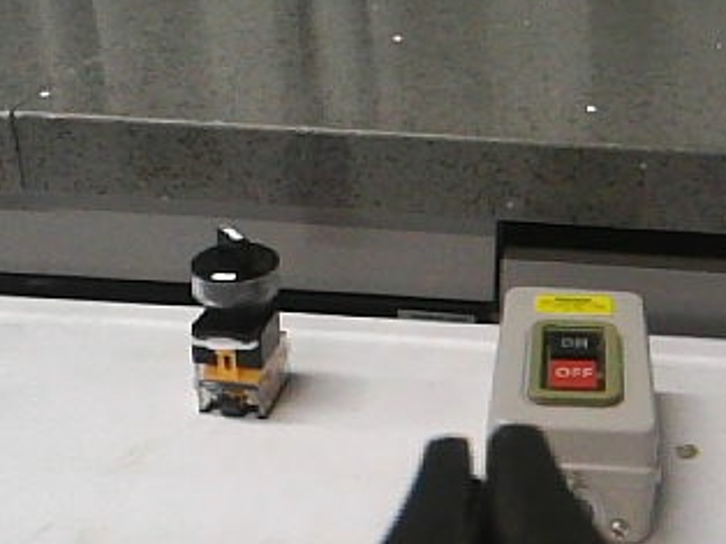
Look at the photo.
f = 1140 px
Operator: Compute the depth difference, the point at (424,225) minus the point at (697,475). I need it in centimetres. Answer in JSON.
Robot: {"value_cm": 9.6}
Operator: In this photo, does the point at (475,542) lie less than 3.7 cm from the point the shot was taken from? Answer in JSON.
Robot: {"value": false}
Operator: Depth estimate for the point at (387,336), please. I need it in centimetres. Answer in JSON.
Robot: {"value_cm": 53.4}
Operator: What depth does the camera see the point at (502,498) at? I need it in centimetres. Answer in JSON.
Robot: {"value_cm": 9.6}
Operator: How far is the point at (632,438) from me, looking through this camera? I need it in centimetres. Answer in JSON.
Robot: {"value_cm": 37.6}
